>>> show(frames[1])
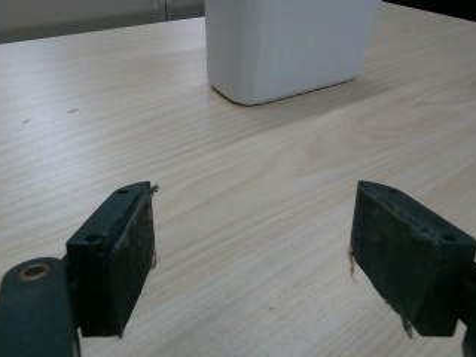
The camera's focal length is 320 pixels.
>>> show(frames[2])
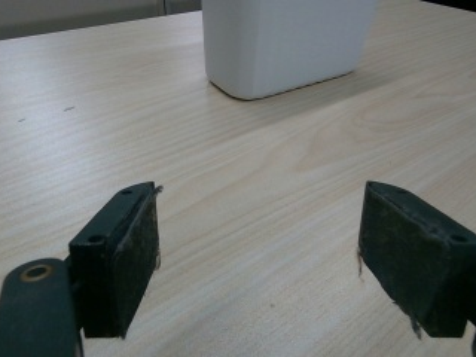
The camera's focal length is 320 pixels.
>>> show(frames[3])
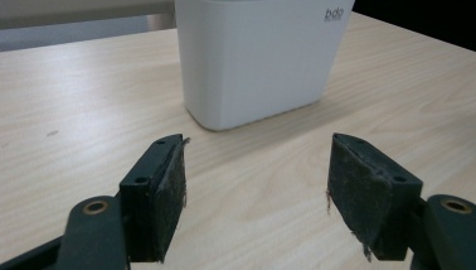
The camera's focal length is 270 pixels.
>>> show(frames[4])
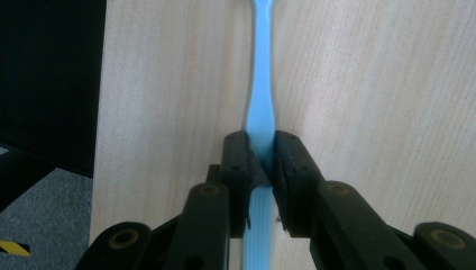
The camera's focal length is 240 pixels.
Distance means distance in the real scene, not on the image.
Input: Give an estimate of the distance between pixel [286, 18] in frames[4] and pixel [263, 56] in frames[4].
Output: 2.2cm.
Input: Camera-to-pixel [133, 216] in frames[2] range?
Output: 7.9cm.
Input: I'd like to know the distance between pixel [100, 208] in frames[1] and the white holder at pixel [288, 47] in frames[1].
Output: 20.6cm.
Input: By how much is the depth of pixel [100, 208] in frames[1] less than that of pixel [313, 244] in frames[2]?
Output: 7.6cm.
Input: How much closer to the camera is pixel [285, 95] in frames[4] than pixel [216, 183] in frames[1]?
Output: 7.0cm.
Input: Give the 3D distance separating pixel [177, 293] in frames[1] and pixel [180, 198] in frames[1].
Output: 5.8cm.
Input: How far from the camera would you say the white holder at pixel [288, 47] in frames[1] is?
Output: 24.1cm.
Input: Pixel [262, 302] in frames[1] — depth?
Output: 13.3cm.
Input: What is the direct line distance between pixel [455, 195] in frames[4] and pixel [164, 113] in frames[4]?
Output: 16.8cm.
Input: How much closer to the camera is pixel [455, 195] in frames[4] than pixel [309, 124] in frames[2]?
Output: 10.3cm.
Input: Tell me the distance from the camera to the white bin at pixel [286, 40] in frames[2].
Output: 23.8cm.
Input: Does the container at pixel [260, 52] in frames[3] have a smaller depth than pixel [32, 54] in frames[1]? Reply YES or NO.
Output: YES.
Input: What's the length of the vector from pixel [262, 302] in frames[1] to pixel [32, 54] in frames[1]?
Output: 35.4cm.
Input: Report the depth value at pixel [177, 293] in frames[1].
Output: 13.3cm.
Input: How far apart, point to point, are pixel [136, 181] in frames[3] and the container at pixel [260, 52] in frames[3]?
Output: 15.9cm.
